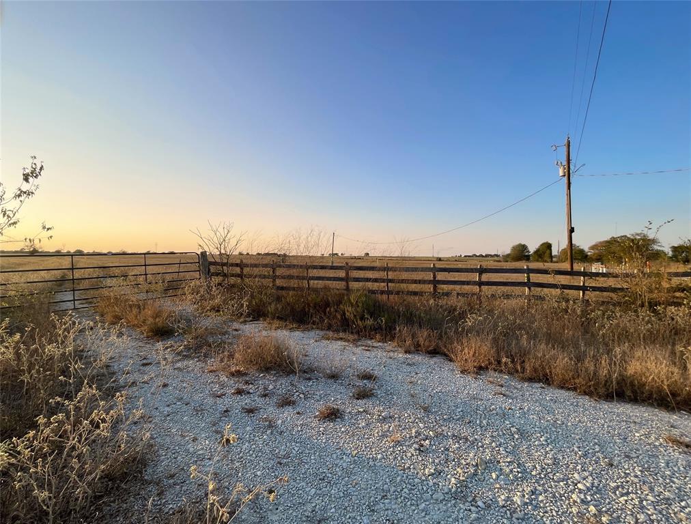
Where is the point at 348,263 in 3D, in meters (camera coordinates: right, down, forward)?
(0.09, 0.05, 9.02)

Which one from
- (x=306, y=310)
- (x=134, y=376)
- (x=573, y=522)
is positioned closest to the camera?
(x=573, y=522)

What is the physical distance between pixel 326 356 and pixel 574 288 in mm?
6604

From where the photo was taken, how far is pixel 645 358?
4.13 meters

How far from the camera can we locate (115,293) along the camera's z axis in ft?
26.1

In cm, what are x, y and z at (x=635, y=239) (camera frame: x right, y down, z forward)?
(663, -52, 669)

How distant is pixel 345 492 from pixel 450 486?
2.71ft

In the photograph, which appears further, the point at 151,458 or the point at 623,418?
the point at 623,418

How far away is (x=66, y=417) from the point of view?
303 centimetres

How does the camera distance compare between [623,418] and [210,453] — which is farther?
[623,418]

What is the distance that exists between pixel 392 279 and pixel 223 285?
5.30 metres

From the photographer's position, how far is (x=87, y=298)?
834cm

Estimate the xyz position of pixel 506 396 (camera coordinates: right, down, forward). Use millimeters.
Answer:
(2095, 1741, 3797)

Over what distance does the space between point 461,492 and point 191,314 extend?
268 inches

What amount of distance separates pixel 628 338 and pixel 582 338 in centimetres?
79

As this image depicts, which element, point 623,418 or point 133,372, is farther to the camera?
point 133,372

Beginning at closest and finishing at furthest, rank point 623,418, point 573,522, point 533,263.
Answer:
point 573,522 < point 623,418 < point 533,263

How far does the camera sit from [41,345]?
4.46 m

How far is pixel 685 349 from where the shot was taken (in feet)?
13.9

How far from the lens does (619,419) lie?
10.8 ft

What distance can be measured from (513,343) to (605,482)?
285cm

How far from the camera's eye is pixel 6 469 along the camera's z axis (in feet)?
7.70

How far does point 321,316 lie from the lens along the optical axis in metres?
7.42
